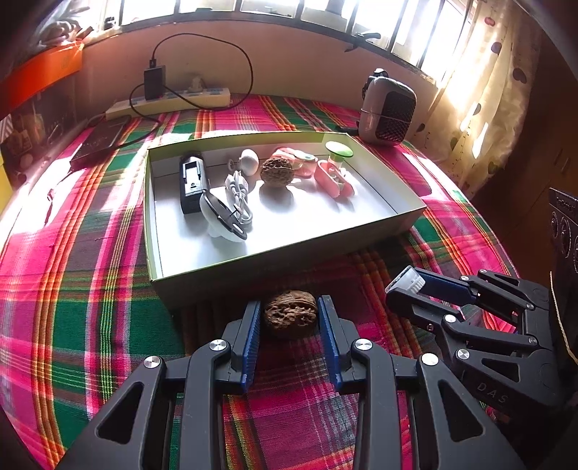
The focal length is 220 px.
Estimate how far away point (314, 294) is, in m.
0.152
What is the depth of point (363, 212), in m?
0.220
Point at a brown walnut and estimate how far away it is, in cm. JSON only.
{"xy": [290, 318], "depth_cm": 10.9}
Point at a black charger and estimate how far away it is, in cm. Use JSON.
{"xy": [193, 180], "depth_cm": 16.9}
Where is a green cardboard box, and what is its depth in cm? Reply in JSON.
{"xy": [289, 260], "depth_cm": 14.0}
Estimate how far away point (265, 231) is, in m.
0.177
